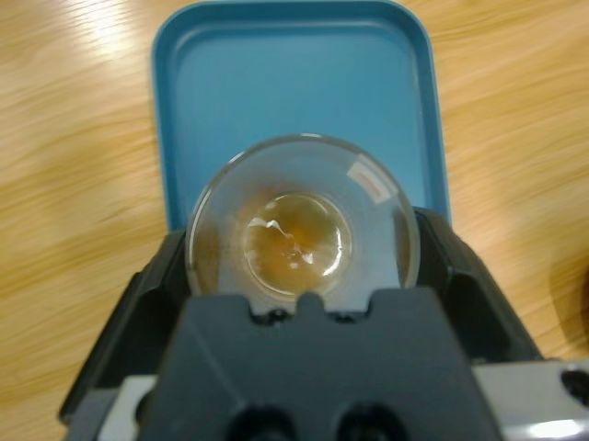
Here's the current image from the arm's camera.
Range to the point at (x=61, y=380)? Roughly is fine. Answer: About 163 millimetres
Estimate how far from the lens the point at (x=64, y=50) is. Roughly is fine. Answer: About 167 millimetres
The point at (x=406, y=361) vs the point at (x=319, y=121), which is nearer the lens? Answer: The point at (x=406, y=361)
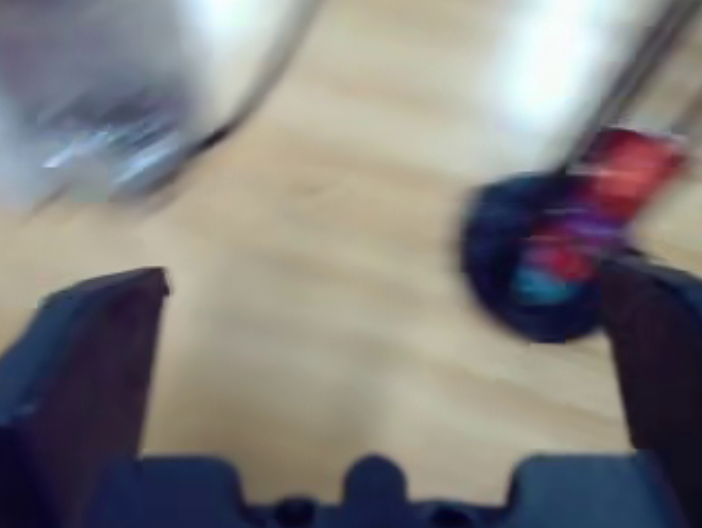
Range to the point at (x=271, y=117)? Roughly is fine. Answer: About 411 millimetres
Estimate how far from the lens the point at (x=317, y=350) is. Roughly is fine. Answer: About 350 millimetres
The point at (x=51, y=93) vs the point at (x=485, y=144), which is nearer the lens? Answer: The point at (x=51, y=93)
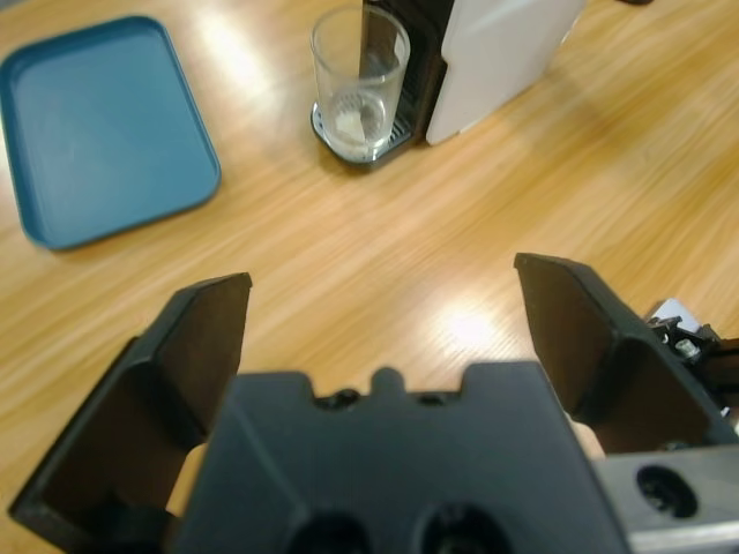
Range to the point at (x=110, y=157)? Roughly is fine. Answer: About 320 millimetres
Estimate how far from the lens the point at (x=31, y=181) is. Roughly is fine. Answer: About 306 millimetres
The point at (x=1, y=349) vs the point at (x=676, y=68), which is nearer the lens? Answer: The point at (x=1, y=349)
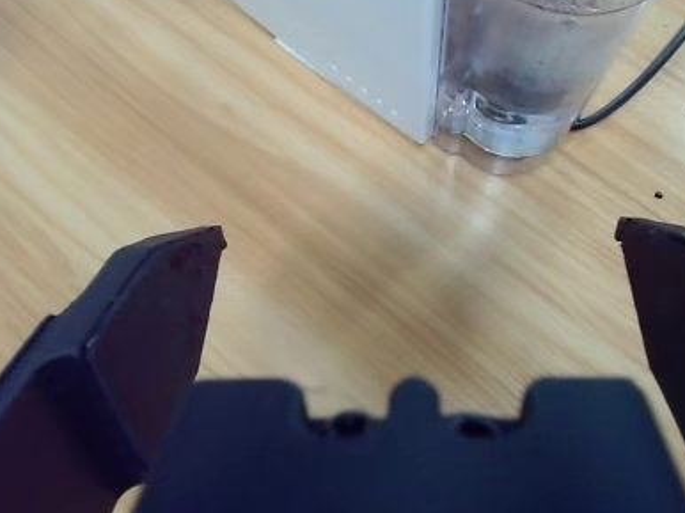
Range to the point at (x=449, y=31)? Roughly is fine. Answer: About 222 millimetres
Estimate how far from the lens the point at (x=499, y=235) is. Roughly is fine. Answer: About 304 millimetres
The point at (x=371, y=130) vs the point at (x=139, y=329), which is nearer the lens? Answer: The point at (x=139, y=329)
